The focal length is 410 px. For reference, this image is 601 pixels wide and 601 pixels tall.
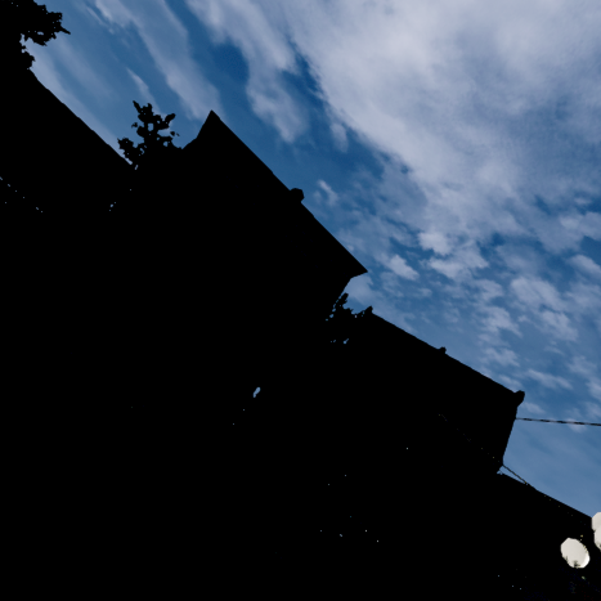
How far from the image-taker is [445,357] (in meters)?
24.1

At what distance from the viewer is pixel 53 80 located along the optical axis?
79761 millimetres

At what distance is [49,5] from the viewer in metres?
76.9

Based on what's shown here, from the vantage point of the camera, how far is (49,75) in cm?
7938

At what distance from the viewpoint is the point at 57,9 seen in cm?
7750

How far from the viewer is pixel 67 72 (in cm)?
8042

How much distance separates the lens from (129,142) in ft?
45.0

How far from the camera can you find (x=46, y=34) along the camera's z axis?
13513 mm
